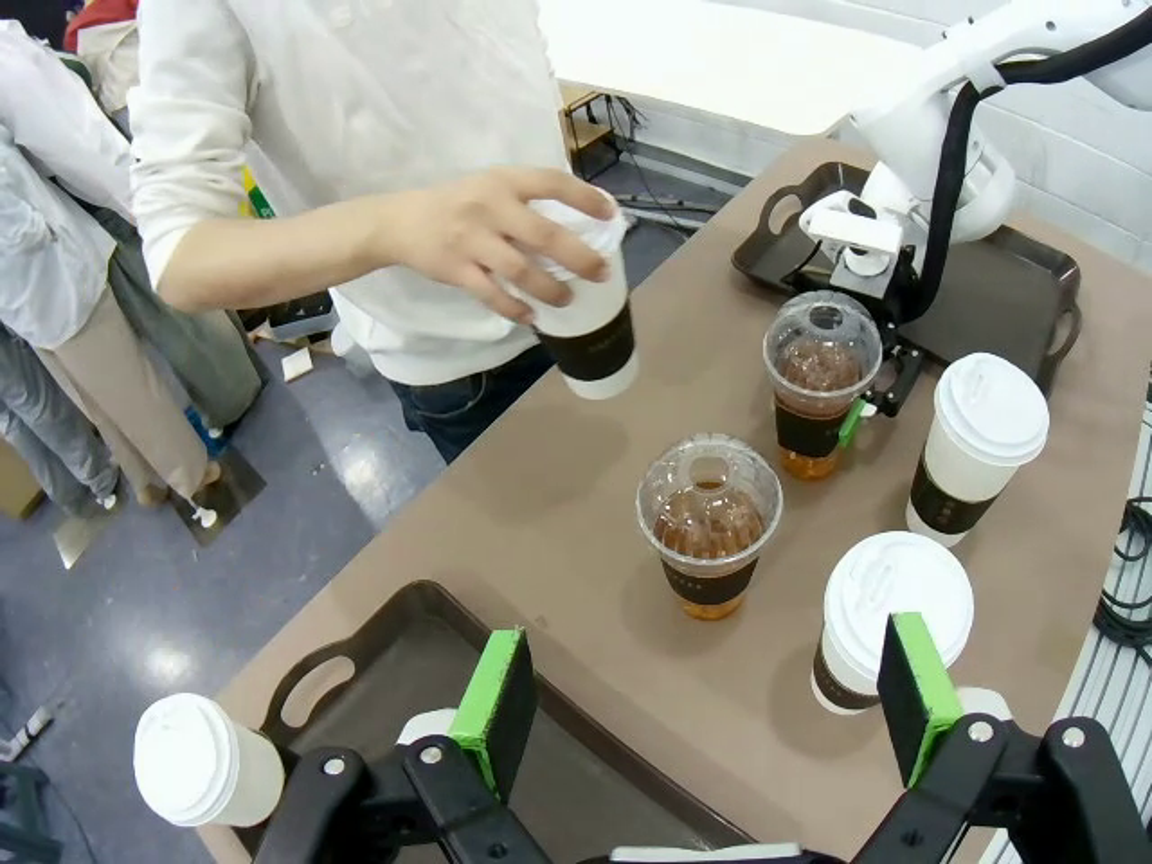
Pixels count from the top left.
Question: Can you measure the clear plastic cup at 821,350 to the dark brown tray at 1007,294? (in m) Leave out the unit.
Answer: 0.389

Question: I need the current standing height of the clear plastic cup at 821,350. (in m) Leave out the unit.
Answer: 0.165

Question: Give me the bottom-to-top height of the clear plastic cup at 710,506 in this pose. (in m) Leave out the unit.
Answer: 0.158

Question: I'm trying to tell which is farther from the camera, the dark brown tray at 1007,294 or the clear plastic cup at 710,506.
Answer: dark brown tray

